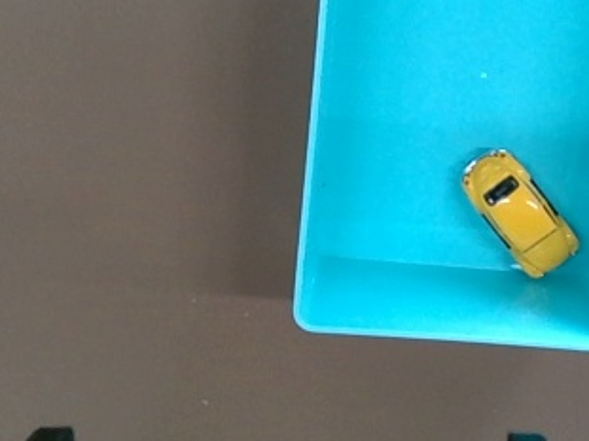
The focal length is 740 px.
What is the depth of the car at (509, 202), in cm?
57.0
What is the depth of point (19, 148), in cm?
53.8
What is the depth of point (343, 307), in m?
0.485
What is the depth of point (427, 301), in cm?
50.3
